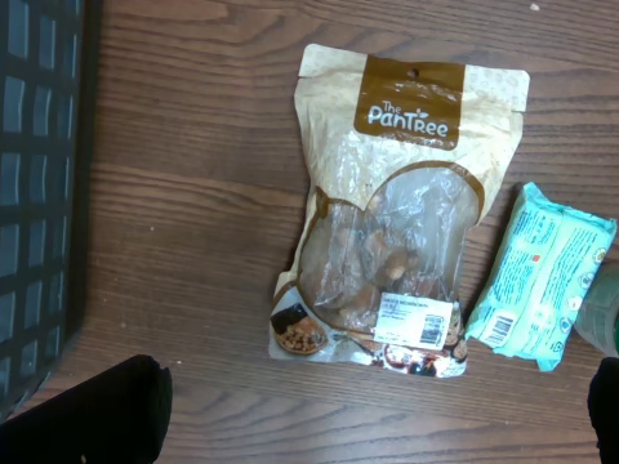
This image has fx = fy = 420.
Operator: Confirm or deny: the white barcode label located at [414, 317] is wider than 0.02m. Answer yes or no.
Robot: yes
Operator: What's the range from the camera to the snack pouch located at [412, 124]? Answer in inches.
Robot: 10.9in
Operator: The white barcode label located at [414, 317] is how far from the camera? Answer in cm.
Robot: 28.5cm
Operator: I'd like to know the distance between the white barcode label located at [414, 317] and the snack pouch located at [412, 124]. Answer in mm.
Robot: 129mm
